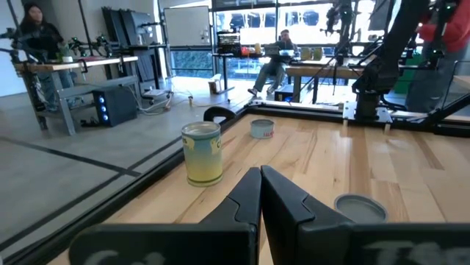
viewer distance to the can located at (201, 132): 16 inches
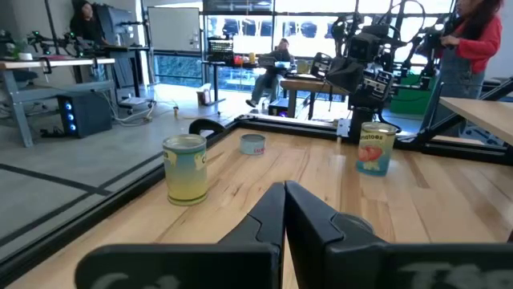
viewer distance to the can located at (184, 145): 16 inches
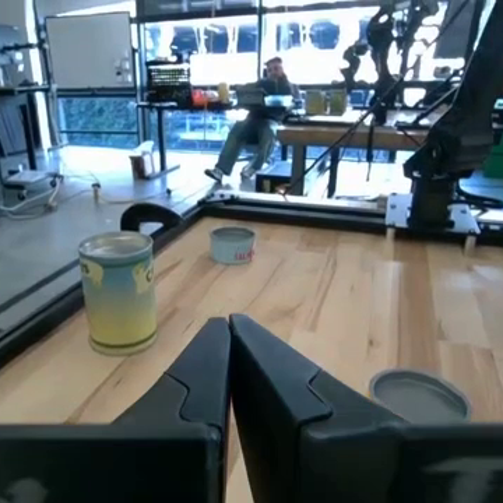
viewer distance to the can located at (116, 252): 16 inches
